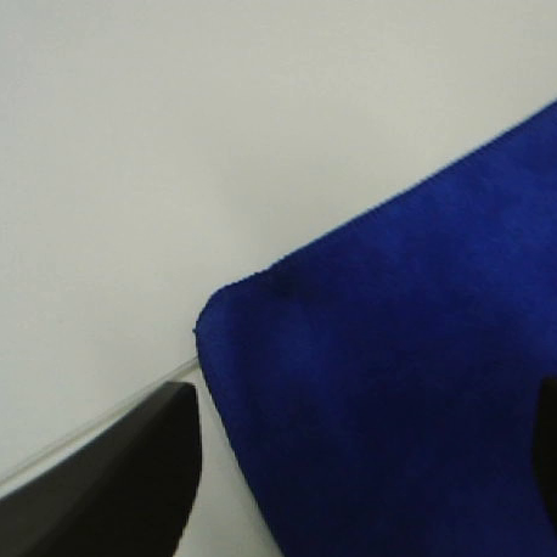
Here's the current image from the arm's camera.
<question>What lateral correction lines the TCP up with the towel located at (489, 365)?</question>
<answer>0.045 metres right</answer>
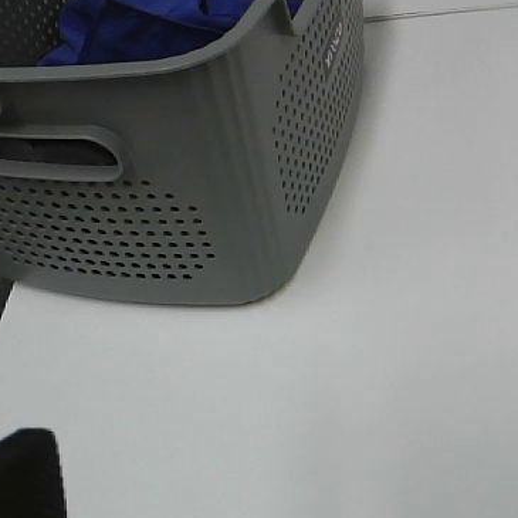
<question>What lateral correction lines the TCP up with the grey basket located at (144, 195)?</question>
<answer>0.104 metres left</answer>
